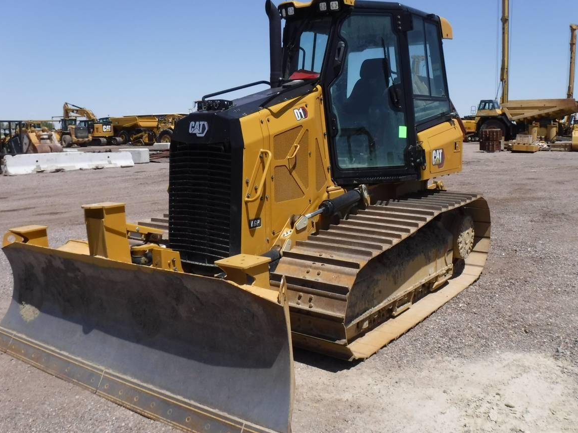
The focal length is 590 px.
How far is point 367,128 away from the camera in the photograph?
18.8 ft

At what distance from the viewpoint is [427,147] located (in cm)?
626

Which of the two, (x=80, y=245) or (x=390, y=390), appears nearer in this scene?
(x=390, y=390)

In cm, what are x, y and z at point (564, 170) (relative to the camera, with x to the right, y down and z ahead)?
(936, -157, 1968)

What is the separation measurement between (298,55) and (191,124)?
1.45 metres

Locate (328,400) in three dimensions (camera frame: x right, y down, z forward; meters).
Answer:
(0.28, 1.30, 4.11)

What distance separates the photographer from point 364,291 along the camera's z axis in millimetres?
5011

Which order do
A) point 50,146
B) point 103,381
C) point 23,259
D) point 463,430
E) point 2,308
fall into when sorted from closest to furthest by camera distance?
1. point 463,430
2. point 103,381
3. point 23,259
4. point 2,308
5. point 50,146

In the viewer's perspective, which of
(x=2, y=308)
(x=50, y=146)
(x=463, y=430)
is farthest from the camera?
(x=50, y=146)

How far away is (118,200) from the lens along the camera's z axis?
14.3 metres

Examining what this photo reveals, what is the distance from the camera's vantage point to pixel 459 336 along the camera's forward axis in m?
5.21

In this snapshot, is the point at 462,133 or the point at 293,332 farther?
the point at 462,133

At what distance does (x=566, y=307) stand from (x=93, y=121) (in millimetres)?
42200

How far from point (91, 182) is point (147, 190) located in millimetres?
3666

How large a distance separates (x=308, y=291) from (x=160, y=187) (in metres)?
13.2

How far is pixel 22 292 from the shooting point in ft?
17.6

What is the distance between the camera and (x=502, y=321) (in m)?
5.52

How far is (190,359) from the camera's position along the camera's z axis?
4.07 m

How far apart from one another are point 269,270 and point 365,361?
1.08 metres

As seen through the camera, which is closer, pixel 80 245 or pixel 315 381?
pixel 315 381

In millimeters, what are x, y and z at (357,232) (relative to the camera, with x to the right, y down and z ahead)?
(616, 140, 5252)

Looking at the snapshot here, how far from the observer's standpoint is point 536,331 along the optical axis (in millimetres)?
5252

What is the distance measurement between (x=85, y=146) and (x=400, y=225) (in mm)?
41137
